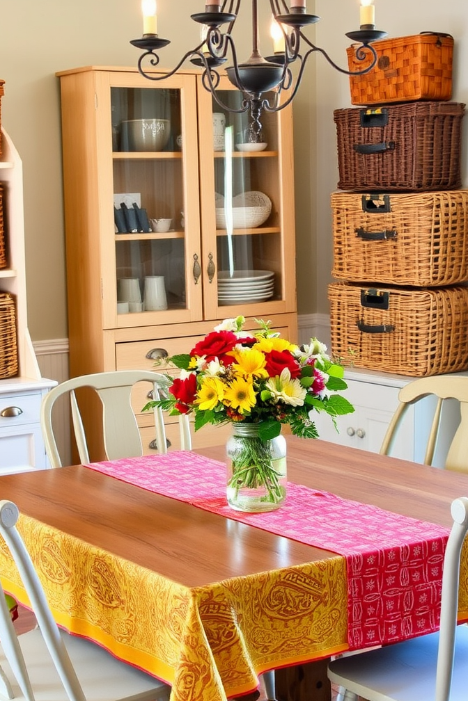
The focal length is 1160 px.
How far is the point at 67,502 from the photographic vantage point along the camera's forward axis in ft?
8.72

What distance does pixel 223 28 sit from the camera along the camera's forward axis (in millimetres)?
5008

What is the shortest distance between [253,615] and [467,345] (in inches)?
106

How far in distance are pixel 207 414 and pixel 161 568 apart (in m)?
0.40

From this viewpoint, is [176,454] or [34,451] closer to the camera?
[176,454]

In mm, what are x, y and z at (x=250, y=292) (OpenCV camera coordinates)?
(69, -247, 4932)

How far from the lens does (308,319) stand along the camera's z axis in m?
5.54

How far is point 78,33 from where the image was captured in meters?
4.76

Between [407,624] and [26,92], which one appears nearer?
[407,624]

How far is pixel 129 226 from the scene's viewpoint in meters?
4.60

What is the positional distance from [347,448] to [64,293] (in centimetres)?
198

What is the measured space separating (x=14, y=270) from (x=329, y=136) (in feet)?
6.02

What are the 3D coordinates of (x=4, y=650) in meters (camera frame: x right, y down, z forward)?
(-0.45, 0.60, 2.28)

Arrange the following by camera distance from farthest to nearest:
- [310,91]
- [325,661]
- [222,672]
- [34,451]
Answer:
[310,91], [34,451], [325,661], [222,672]

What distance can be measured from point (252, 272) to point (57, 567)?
270cm

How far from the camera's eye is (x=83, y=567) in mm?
2318

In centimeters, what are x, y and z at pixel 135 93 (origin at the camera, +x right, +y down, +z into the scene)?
(-39, -101, 458)

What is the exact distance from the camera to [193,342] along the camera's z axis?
15.6 ft

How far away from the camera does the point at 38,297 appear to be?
478 centimetres

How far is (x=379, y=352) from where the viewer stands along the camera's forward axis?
463 cm

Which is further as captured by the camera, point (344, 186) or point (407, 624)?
point (344, 186)

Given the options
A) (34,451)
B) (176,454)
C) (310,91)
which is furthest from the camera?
(310,91)

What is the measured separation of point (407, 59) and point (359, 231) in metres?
0.68
